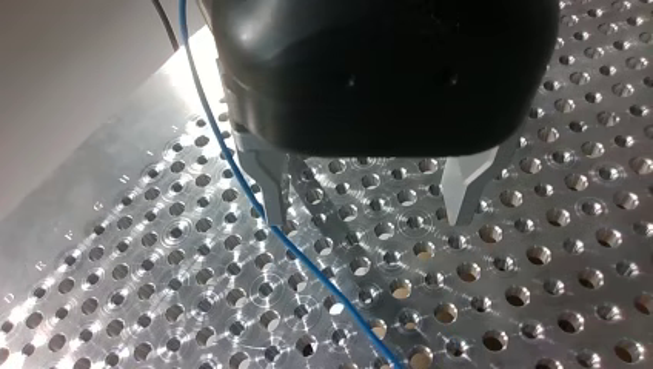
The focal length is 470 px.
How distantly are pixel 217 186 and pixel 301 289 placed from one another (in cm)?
7.7

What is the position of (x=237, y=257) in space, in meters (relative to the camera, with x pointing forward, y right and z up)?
(0.219, -0.044, -0.027)

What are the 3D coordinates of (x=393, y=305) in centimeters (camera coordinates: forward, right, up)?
(19.1, 2.5, -4.3)

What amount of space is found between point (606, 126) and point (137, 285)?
0.229 meters

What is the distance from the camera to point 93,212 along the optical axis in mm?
252

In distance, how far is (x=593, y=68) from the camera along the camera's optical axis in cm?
23.4

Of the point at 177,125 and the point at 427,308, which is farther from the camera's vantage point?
the point at 177,125

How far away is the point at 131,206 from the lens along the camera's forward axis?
0.249 metres

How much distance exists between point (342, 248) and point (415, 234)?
33 millimetres

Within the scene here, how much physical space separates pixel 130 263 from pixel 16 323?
6.0cm

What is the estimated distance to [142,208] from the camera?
24.7 centimetres

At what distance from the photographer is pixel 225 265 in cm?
21.7

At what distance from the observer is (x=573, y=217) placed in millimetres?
195

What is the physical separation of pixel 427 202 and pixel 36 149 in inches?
9.85

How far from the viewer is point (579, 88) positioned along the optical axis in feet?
0.754

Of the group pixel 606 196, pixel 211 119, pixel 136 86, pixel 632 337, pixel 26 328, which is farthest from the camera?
pixel 136 86

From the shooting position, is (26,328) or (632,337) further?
(26,328)

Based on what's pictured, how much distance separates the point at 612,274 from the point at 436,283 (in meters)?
0.066

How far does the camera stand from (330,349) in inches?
7.35

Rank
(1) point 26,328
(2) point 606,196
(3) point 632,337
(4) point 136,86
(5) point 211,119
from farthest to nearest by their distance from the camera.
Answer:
(4) point 136,86 → (5) point 211,119 → (1) point 26,328 → (2) point 606,196 → (3) point 632,337

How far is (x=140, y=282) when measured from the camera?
0.729 feet

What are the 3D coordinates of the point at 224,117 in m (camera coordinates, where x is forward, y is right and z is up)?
(0.273, -0.063, 0.048)

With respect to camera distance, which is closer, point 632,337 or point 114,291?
point 632,337
